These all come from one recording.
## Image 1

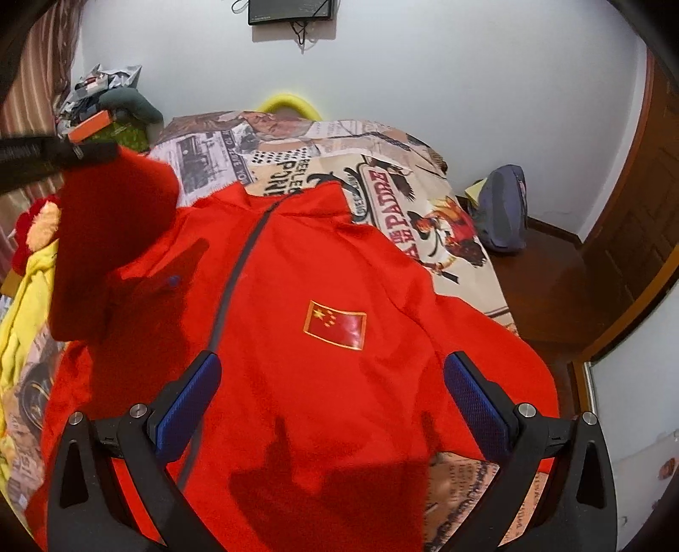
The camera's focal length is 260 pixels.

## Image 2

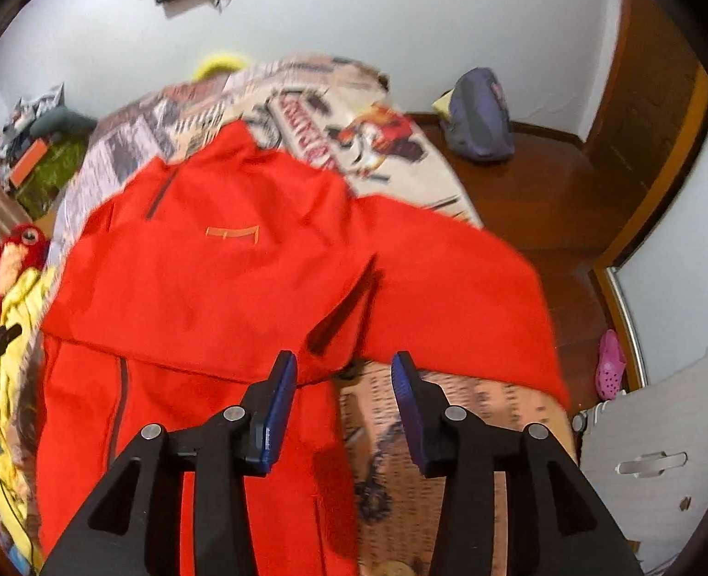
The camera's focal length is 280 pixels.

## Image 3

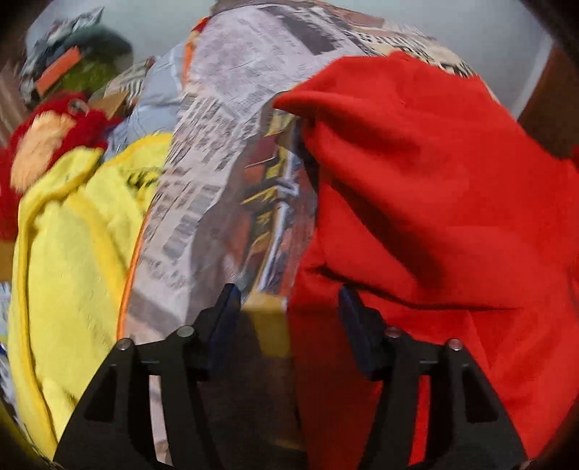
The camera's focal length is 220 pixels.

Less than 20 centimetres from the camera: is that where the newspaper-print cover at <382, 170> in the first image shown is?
no

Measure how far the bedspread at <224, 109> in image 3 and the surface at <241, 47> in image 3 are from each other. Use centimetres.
distance from the bedspread at <224, 109> in image 3 to the surface at <241, 47> in image 3 is roughly 12.0 centimetres

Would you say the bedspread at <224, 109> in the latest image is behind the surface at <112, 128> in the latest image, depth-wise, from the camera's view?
no

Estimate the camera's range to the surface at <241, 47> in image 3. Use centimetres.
The z-distance from the camera to the surface at <241, 47> in image 3 is 22.3 centimetres.

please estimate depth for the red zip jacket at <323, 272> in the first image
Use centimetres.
The distance from the camera to the red zip jacket at <323, 272> in the first image is 27.1 centimetres.

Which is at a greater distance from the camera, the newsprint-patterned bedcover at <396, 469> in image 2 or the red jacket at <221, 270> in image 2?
When the newsprint-patterned bedcover at <396, 469> in image 2 and the red jacket at <221, 270> in image 2 are compared by camera distance, the farther is the red jacket.

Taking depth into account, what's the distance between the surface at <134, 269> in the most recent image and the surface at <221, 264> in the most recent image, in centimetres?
The estimated distance from the surface at <221, 264> in the most recent image to the surface at <134, 269> in the most recent image is 6.2 centimetres.

